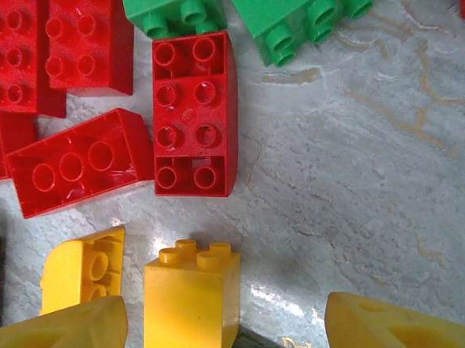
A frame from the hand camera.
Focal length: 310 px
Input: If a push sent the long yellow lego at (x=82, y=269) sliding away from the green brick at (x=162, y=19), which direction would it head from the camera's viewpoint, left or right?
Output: left
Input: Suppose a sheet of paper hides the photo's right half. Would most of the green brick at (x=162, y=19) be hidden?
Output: no
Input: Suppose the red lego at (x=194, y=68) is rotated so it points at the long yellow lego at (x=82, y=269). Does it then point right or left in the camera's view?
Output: left
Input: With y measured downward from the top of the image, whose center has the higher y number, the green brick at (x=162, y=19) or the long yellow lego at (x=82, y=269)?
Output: the long yellow lego
